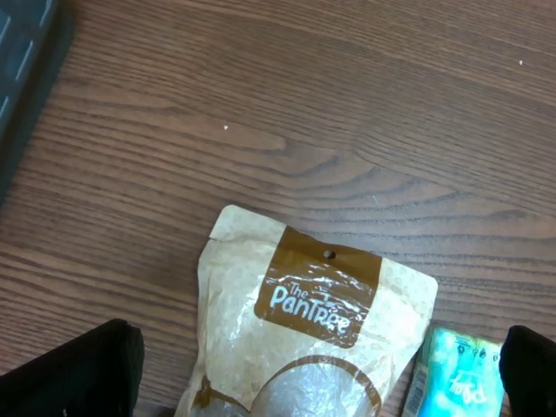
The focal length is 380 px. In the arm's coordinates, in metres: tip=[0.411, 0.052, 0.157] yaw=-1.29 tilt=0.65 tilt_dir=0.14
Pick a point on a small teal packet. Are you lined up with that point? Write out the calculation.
Small teal packet: pixel (458, 389)
Spot straight below the gripper: (293, 305)
Offset right in the image ≈ 0.102 m
Offset up in the image ≈ -0.051 m
Image right, in the arm's axes = (cos(yaw), sin(yaw)) = (cos(-1.29), sin(-1.29)) = (0.277, -0.961)
Image up, in the arm's axes = (-sin(yaw), cos(yaw)) = (0.961, 0.277)
Move = offset right · image right + offset up · image up = 0.102 · (0.277, -0.961) + (-0.051) · (0.961, 0.277) = (-0.021, -0.112) m
Goal = tip + move = (0.411, 0.052) + (-0.021, -0.112) = (0.390, -0.060) m
Length of the move = √((-0.021)² + (-0.112)²) = 0.114 m
Lined up (within 0.02 m)? 0.114 ≥ 0.02, so no
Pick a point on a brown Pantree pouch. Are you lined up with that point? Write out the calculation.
Brown Pantree pouch: pixel (315, 308)
Spot straight below the gripper: (293, 305)
Offset right in the image ≈ 0.014 m
Offset up in the image ≈ -0.002 m
Image right, in the arm's axes = (cos(yaw), sin(yaw)) = (cos(-1.29), sin(-1.29)) = (0.277, -0.961)
Image up, in the arm's axes = (-sin(yaw), cos(yaw)) = (0.961, 0.277)
Move = offset right · image right + offset up · image up = 0.014 · (0.277, -0.961) + (-0.002) · (0.961, 0.277) = (0.002, -0.014) m
Goal = tip + move = (0.411, 0.052) + (0.002, -0.014) = (0.413, 0.038) m
Length of the move = √(0.002² + (-0.014)²) = 0.014 m
Lined up (within 0.02 m)? 0.014 < 0.02, so yes
